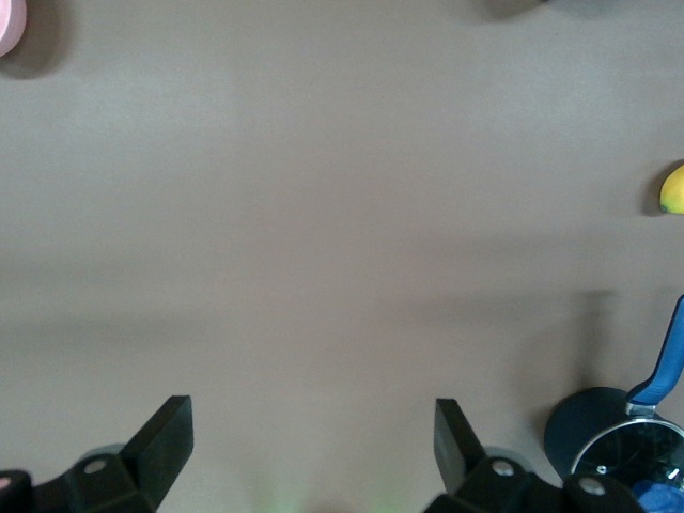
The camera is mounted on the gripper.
Q: If you measured straight from the spot at pixel (x=509, y=483) to the spot at pixel (x=200, y=151) with a ruler, what would you get? Don't use digits.
A: Forty-nine centimetres.
Q: What's the depth to the spot at pixel (x=200, y=151)? Don't use digits.
A: Fifty centimetres.
Q: How far from the camera would you say the spot at pixel (x=161, y=80) is? Don't use digits.
A: Forty-eight centimetres.
Q: how far between the spot at pixel (x=593, y=182) and the spot at pixel (x=165, y=344)
Don't use digits.
A: Sixty centimetres.
Q: Compute the depth of the spot at pixel (x=575, y=112) in camera coordinates. Don't use digits.
A: Fifty centimetres.
Q: Range to the spot at pixel (x=509, y=483)? Don't use digits.
A: Ten centimetres.
